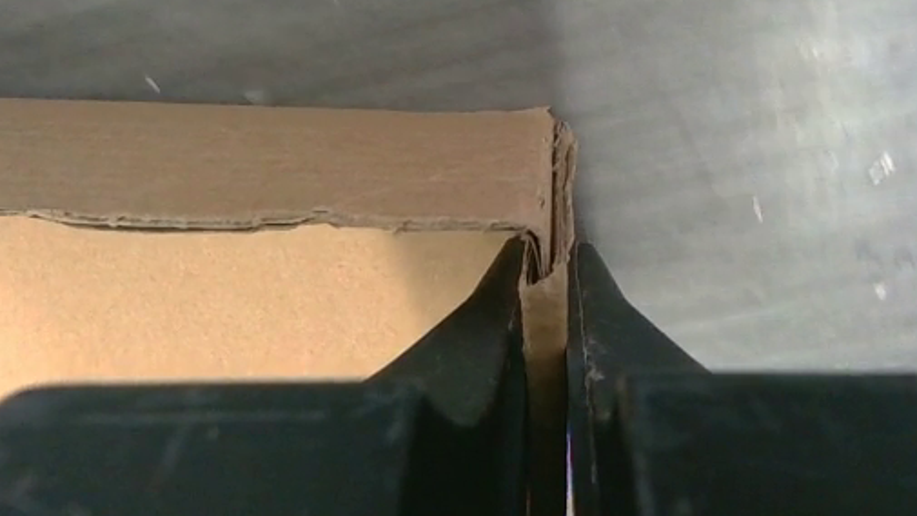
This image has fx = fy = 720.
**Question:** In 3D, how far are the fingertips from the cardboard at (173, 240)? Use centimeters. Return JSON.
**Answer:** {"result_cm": 8.0}

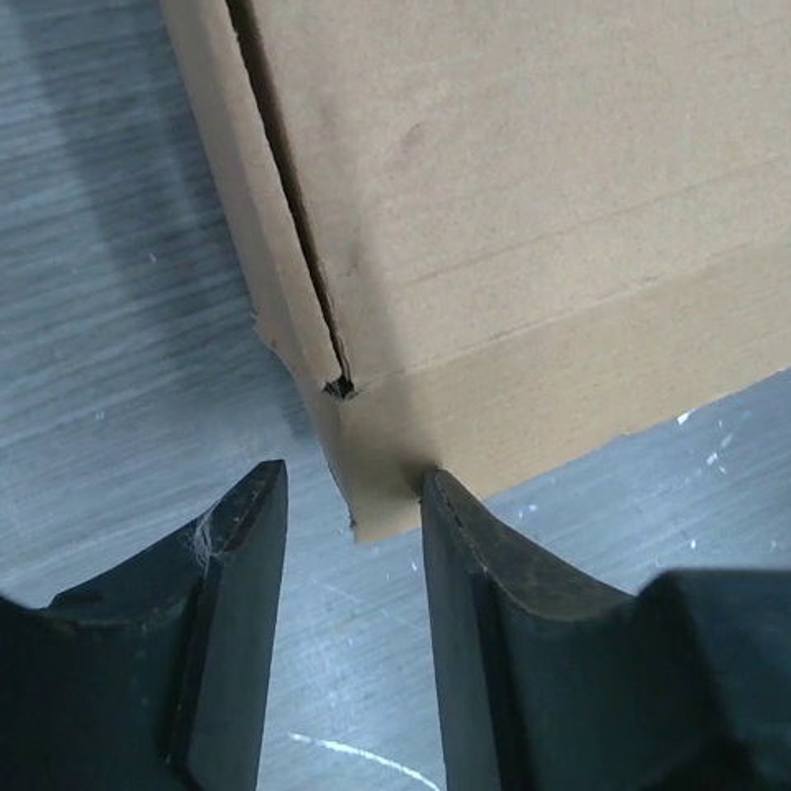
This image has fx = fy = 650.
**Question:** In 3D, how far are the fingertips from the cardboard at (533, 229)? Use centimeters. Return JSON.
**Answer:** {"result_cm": 6.7}

